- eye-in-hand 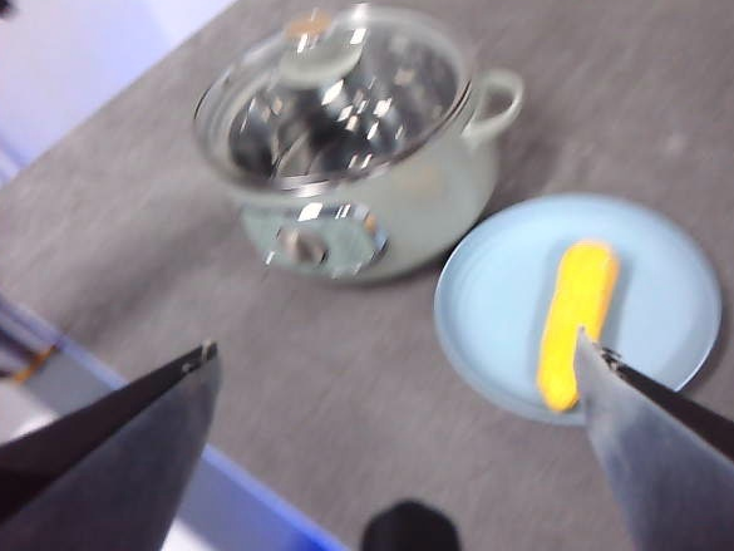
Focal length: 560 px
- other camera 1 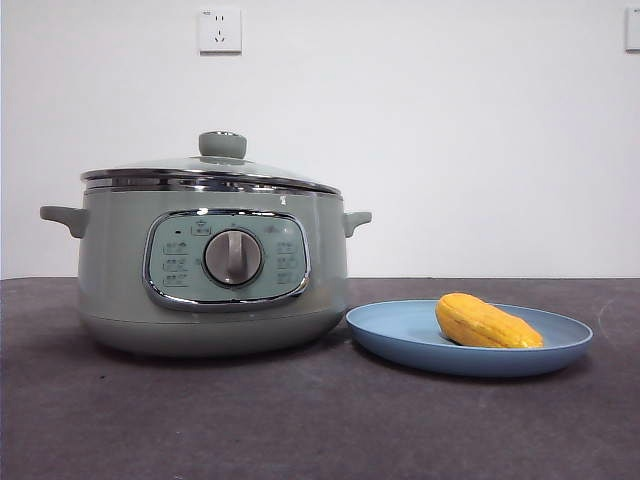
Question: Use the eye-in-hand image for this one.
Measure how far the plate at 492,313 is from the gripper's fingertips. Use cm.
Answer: around 32.5 cm

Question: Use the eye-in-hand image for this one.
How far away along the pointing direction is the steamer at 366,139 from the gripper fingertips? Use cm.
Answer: around 44.6 cm

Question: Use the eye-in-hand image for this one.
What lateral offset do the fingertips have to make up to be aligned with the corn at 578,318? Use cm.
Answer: 12.3 cm right

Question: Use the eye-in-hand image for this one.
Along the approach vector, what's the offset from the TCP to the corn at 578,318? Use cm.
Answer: around 23.4 cm

